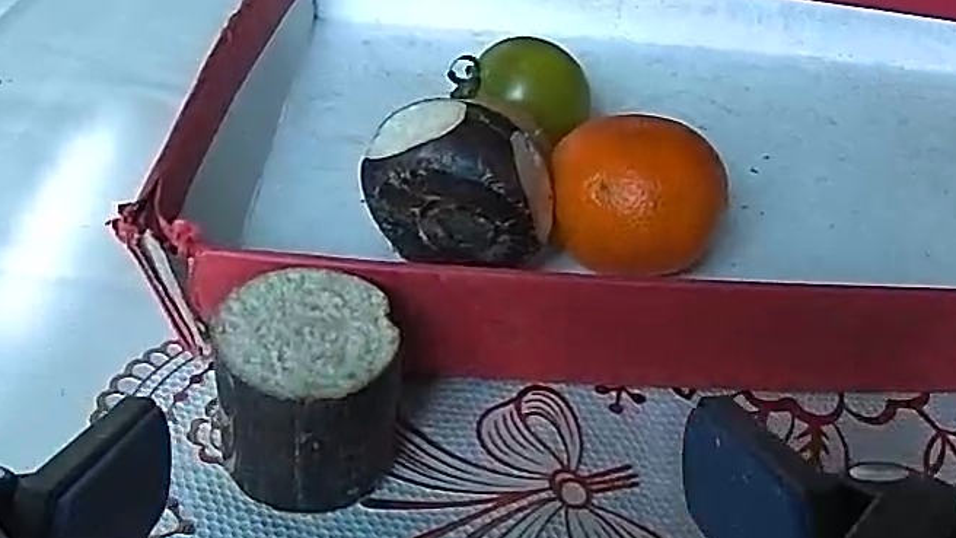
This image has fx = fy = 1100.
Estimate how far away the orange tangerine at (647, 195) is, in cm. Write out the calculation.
Physical size ≈ 4.1 cm
Edges: (554, 195), (727, 195)
Apparent size = 727 - 554 = 173 px
Depth = focal length × physical size / apparent size = 1100 × 4.1 / 173 = 26.1 cm
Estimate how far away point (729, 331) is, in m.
0.21
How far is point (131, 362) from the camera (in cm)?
22.1
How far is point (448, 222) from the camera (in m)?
0.24
